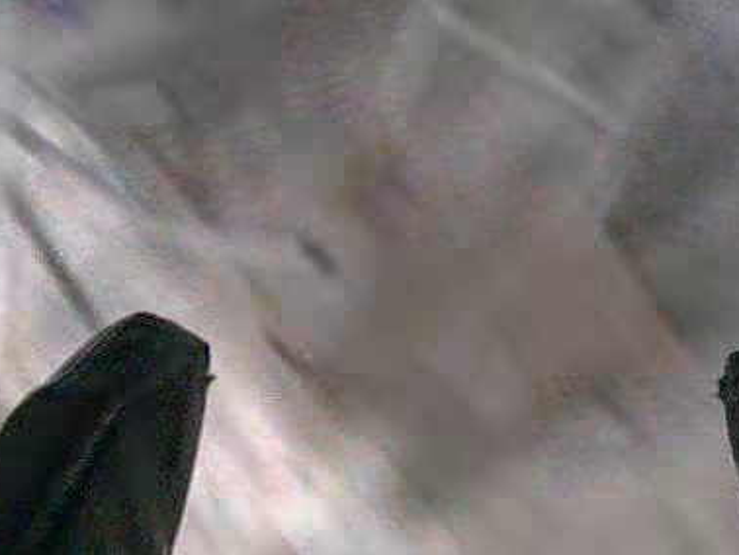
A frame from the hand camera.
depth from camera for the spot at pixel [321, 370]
approximately 1005 mm
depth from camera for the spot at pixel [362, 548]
approximately 856 mm
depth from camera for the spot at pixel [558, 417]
approximately 933 mm
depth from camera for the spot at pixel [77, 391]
approximately 76 mm
